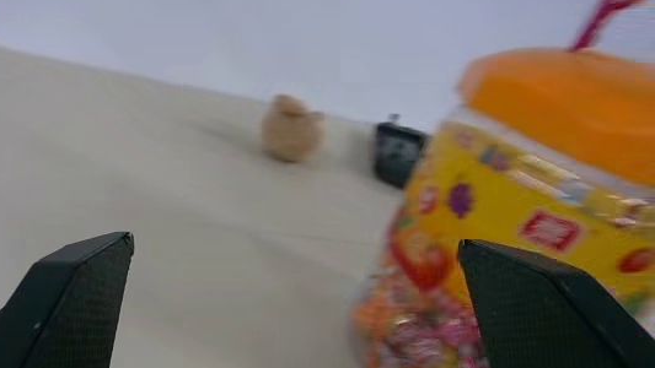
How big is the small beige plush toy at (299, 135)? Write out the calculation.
Physical size ≈ 6.8 cm
Edge pixels: (264, 118), (319, 145)
Size in pixels = √((319 − 264)² + (145 − 118)²) = 61 px
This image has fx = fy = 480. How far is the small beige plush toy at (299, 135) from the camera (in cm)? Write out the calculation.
Distance = focal length × physical size / size in pixels = 480 × 6.8 / 61 = 53.5 cm
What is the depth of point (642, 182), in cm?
18.2
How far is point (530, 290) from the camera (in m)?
0.078
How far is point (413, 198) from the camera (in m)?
0.262
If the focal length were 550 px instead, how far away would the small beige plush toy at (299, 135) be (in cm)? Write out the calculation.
Distance = focal length × physical size / size in pixels = 550 × 6.8 / 61 = 61.3 cm
